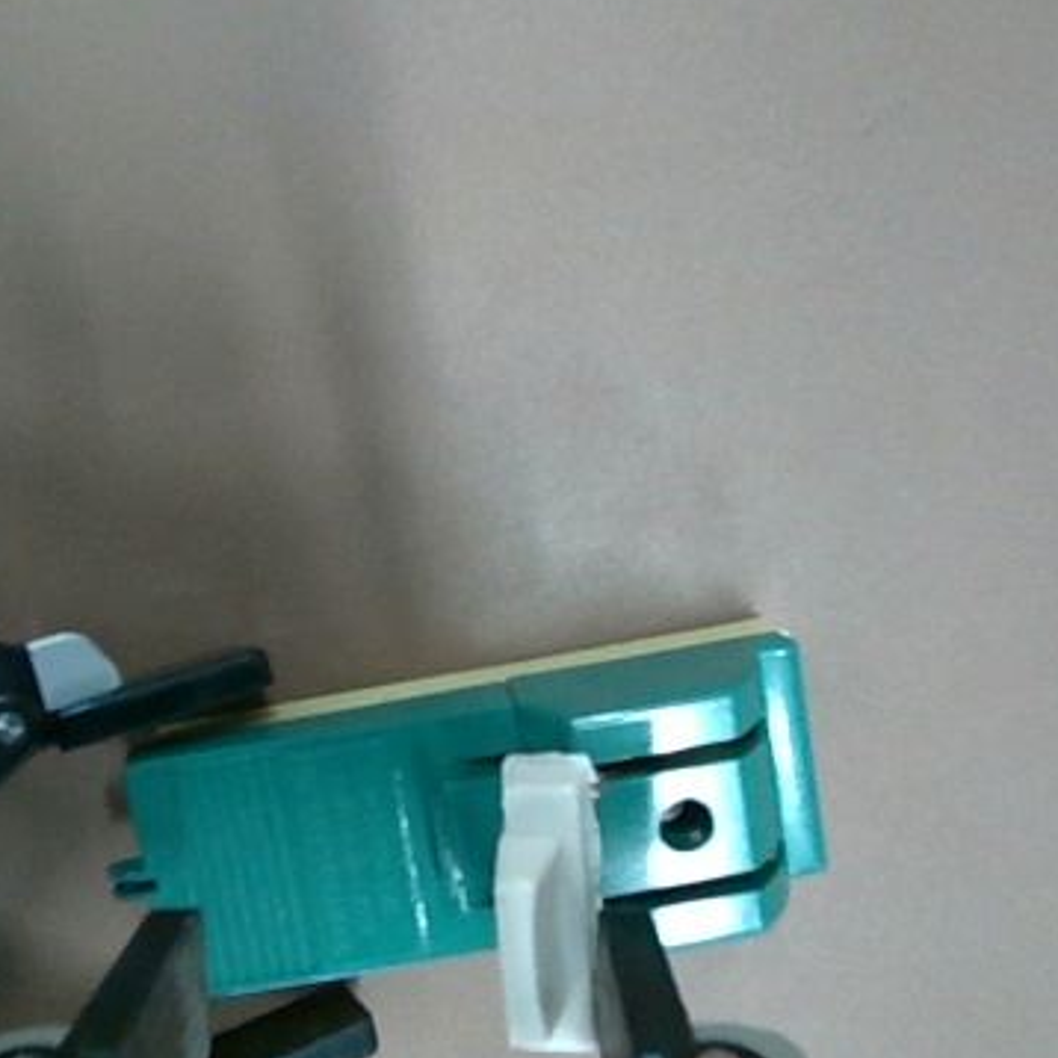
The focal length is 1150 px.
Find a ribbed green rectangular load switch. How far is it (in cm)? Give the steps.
Location: (329, 826)
Endpoints: (121, 886), (811, 766)
Size in pixels = √((811 - 121)² + (886 - 766)²) = 700 px
True size ≈ 12.5 cm
Distance = focal length × true size / size in pixels = 1150 × 12.5 / 700 = 20.5 cm
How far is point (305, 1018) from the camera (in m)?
0.216
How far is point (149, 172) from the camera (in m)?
0.214
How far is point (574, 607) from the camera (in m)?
0.227
